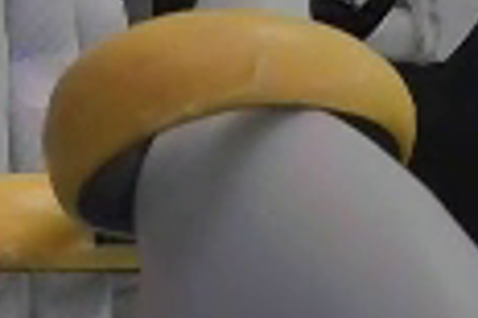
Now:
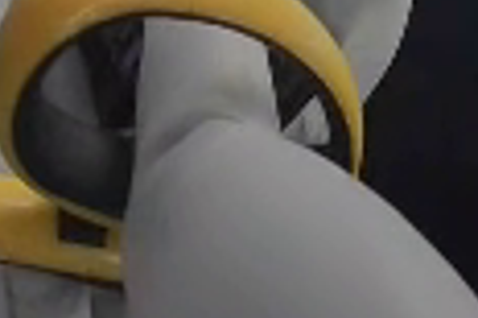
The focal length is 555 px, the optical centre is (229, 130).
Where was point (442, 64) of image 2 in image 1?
out of view
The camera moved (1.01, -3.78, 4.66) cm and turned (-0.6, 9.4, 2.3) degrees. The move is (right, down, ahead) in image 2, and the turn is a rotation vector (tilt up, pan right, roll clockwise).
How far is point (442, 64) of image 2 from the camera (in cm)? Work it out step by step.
Same point in image 1: out of view, so can't triangulate
Depth by eye: about 95.8 cm
